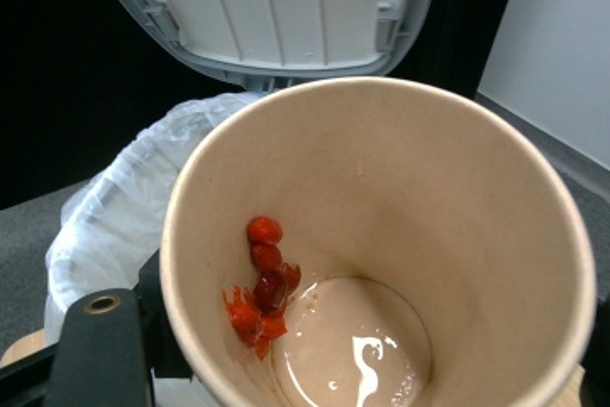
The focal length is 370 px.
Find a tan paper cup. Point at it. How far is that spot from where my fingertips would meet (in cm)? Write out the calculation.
Where the fingertips would meet: at (343, 224), depth ~ 11.2 cm
Tan paper cup: at (419, 200), depth ~ 12.2 cm
Ahead = object depth - fingertip depth = 12.2 - 11.2 = 1.0 cm
Right of the fingertips ~ 2.6 cm
Down from the fingertips ~ -0.7 cm
Total distance = sqrt(ahead**2 + right**2 + down**2) = sqrt(1.0**2 + 2.6**2 + (-0.7)**2) = 2.9 cm
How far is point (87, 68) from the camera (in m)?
1.085
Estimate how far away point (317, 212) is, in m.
0.145
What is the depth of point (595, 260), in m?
1.151
